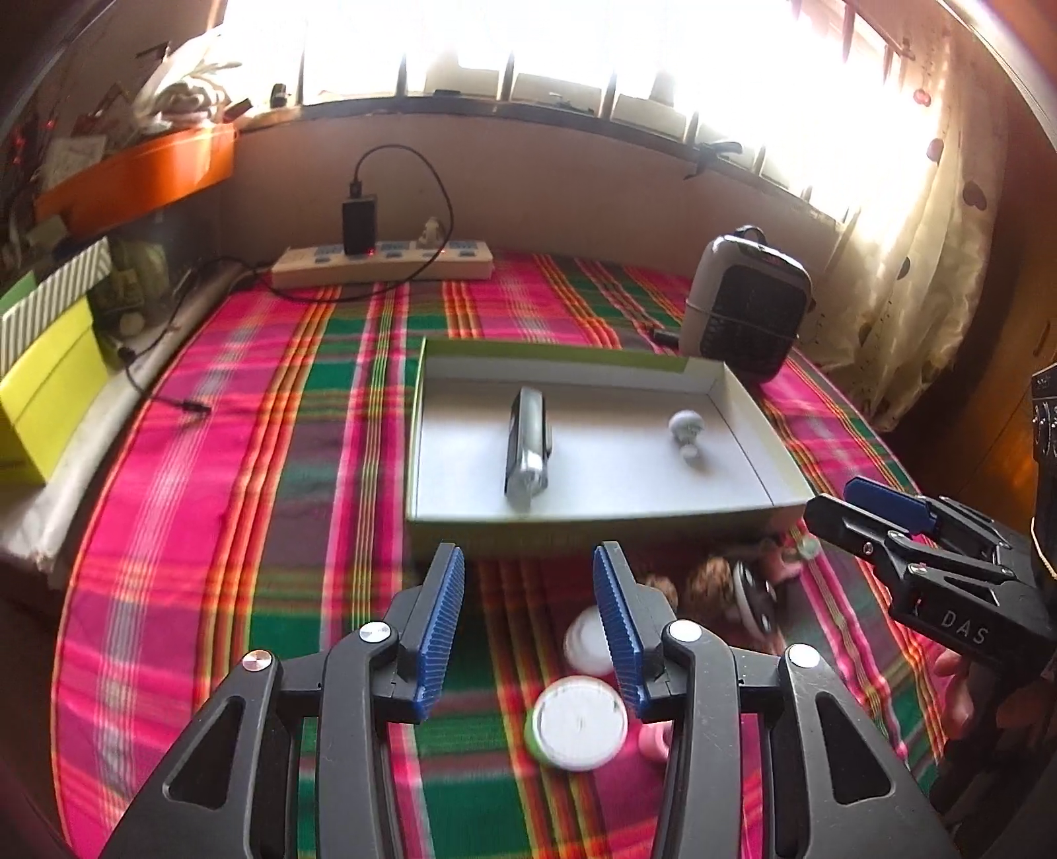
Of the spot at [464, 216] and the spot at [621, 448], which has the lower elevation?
The spot at [621, 448]
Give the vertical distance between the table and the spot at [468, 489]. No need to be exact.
About 0 inches
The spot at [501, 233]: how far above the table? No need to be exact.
About 1 inch
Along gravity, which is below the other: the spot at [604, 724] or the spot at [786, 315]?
The spot at [604, 724]
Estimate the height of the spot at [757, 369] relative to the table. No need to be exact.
About 1 inch
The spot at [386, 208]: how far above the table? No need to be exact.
About 2 inches
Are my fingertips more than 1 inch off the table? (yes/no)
Yes
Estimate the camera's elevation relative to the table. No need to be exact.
About 7 inches
